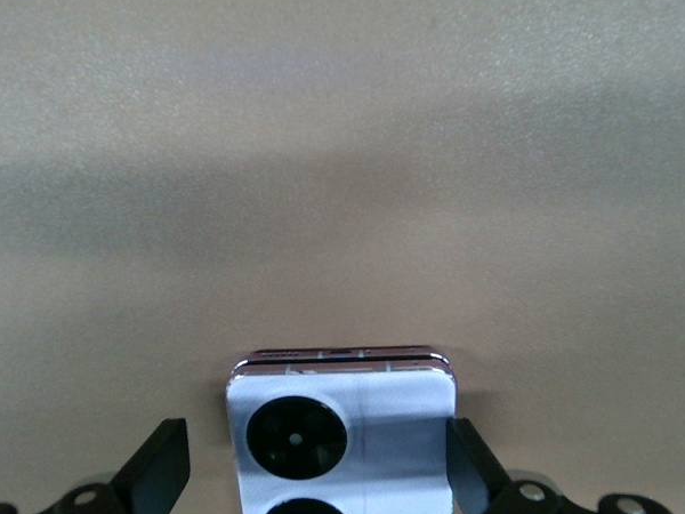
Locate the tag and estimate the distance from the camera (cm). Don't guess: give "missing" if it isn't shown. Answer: missing
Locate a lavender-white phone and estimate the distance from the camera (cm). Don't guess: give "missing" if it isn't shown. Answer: x=356, y=446, 14 cm
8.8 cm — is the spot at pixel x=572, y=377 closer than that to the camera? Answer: no
